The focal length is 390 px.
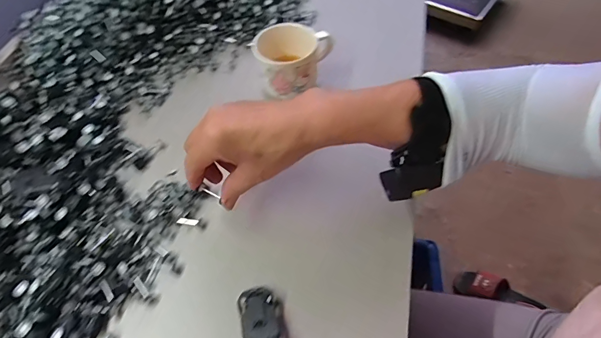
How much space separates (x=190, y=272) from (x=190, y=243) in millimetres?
28

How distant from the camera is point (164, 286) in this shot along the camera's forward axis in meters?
0.352

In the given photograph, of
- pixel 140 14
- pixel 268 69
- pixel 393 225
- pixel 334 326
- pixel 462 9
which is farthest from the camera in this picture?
pixel 462 9

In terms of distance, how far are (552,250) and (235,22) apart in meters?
1.088

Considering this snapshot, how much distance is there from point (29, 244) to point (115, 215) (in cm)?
8.0

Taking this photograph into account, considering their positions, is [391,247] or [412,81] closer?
[412,81]

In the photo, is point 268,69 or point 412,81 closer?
point 412,81

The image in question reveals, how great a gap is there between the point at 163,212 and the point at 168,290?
0.249 feet

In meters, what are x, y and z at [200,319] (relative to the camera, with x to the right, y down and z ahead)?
(-0.087, 0.132, 0.338)

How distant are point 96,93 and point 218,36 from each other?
0.584 feet

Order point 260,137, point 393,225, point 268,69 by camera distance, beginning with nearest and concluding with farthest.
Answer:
point 260,137 < point 393,225 < point 268,69

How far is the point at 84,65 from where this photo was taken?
18.89 inches

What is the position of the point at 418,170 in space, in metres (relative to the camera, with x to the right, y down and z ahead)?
(0.106, 0.001, 0.346)

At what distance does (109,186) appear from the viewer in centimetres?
41.3

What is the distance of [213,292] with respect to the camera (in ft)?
1.143

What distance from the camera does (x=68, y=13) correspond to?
1.532 feet

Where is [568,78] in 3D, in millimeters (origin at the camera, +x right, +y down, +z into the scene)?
(221, -74, 318)

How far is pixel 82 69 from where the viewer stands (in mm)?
480

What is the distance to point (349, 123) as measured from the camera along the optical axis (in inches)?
12.32

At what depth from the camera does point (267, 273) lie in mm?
362

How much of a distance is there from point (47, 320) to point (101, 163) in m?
0.164

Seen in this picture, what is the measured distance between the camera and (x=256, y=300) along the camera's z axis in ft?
1.083

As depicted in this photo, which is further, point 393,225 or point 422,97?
point 393,225
